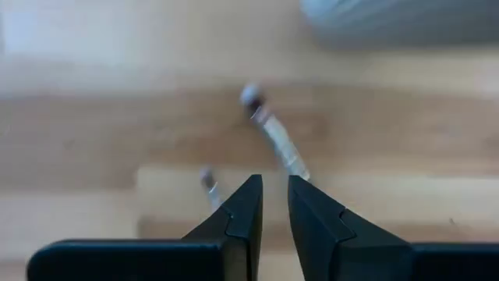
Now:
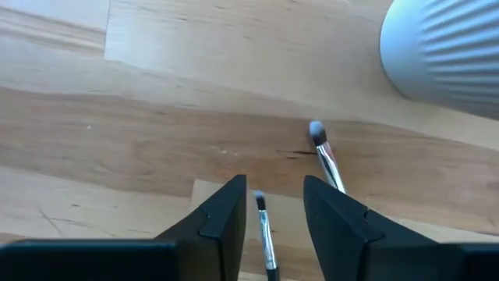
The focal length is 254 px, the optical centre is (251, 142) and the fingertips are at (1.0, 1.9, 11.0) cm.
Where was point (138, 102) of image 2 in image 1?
[57, 95]
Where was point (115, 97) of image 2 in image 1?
[29, 92]
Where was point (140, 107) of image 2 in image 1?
[61, 99]
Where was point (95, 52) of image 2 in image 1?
out of view
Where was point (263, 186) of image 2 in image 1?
[210, 164]
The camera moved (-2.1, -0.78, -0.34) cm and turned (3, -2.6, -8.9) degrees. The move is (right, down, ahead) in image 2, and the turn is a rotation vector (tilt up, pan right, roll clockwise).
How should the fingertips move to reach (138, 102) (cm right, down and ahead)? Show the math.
In image 1: (57, 95)
Lens distortion: small
Without the rotation = (57, 95) rotated by (-3, 2.6, 8.9) degrees = (85, 83)
Disparity in x = 85 - 138 = -53 px
Pixels from centre = 85 - 251 = -166 px
Depth = (focal length · move right - pixels from centre · move ahead) / disparity = (254 · (-2.1) - (-166) · (-0.34)) / (-53) = (-533.4 - 56.44) / (-53) = -589.84 / (-53) = 11.1 cm
Right of the camera = (x - centre x) · depth / focal length = (138 - 251) · 11.1 / 254 = -4.9 cm
Down from the camera = (y - centre y) · depth / focal length = (102 - 142) · 11.1 / 254 = -1.7 cm
From the fingertips = (right, down, depth) - fingertips = (-4.9, -1.7, 11.1) - (1.0, 1.9, 11.0) = (-5.9, -3.6, 0.1) cm
If I closed now, would that point be between the fingertips? no
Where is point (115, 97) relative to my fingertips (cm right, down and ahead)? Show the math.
In image 1: (29, 92)
Lens distortion: small
Without the rotation = (29, 92) rotated by (-3, 2.6, 8.9) degrees = (60, 76)
Disparity in x = 60 - 115 = -55 px
Pixels from centre = 60 - 251 = -191 px
Depth = (focal length · move right - pixels from centre · move ahead) / disparity = (254 · (-2.1) - (-191) · (-0.34)) / (-55) = (-533.4 - 64.94) / (-55) = -598.34 / (-55) = 10.9 cm
Right of the camera = (x - centre x) · depth / focal length = (115 - 251) · 10.9 / 254 = -5.8 cm
Down from the camera = (y - centre y) · depth / focal length = (97 - 142) · 10.9 / 254 = -1.9 cm
From the fingertips = (right, down, depth) - fingertips = (-5.8, -1.9, 10.9) - (1.0, 1.9, 11.0) = (-6.8, -3.8, -0.1) cm
If I closed now, would that point be between the fingertips? no
